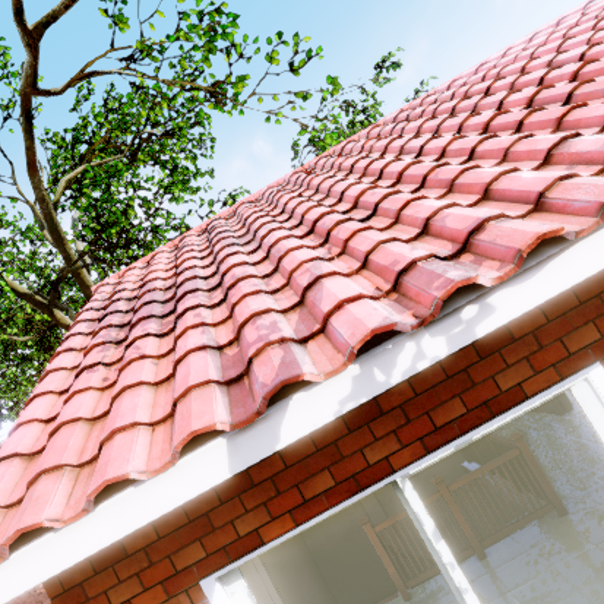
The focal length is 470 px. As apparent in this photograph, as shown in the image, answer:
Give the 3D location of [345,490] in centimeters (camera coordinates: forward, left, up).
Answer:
(308, -29, -127)

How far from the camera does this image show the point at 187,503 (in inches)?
121

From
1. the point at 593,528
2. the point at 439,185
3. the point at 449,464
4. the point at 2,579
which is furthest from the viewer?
the point at 449,464

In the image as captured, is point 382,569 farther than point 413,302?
Yes

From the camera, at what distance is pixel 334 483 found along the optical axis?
3083mm

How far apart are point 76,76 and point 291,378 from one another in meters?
8.88

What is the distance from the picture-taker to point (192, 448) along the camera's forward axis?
2.74m

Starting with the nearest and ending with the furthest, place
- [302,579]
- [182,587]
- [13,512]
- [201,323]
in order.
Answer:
[13,512] < [182,587] < [201,323] < [302,579]

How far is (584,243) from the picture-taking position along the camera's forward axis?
266 cm

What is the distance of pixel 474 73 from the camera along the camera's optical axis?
820cm

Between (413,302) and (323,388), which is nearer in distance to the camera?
(323,388)

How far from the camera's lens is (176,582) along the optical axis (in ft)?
9.82

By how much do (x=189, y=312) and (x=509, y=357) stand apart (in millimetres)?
2651

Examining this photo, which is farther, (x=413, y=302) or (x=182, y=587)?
(x=182, y=587)

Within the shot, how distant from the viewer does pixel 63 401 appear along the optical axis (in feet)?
12.4

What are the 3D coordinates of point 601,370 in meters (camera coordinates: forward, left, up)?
(3.14, -1.93, -0.46)

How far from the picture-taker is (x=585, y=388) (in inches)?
124

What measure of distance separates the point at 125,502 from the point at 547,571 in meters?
4.56

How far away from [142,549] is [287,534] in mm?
1005

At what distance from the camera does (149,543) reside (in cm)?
303

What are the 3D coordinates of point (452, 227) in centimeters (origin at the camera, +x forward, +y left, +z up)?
(323, -99, 49)

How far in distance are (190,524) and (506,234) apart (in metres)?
2.71

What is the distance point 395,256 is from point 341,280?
0.41 meters
